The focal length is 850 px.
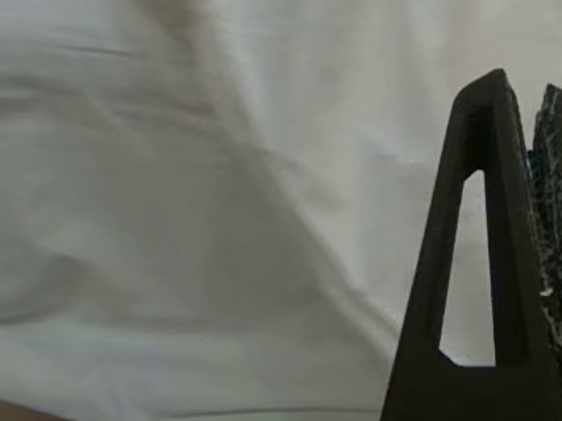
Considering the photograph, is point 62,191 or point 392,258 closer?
point 392,258

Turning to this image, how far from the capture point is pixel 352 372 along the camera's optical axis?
1.727 ft

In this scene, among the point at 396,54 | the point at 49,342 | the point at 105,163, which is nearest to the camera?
the point at 396,54

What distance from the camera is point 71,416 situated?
57.2 centimetres

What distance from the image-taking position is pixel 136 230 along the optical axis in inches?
20.71

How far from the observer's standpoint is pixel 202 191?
0.49 metres

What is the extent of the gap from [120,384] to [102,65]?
205 mm

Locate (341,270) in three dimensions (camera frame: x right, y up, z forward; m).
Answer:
(0.020, -0.019, 0.274)

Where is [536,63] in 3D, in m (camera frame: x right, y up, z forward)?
(0.086, 0.049, 0.275)

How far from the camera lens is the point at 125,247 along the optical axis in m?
0.54

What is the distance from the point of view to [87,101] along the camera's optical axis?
0.49m

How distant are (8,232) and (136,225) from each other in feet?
0.27

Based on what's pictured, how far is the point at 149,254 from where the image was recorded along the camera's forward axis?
1.752ft

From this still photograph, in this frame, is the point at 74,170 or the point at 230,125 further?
the point at 74,170

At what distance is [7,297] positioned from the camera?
578mm

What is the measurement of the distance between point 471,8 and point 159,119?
9.57 inches

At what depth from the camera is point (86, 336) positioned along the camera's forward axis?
0.58m

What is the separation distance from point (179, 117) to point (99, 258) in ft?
0.39

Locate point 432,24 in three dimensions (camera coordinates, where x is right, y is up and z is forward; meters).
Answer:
(0.047, 0.058, 0.258)

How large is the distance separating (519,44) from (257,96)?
0.293 feet

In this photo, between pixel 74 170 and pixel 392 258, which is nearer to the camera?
pixel 392 258

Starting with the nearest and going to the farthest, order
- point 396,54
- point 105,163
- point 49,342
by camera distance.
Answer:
point 396,54 → point 105,163 → point 49,342
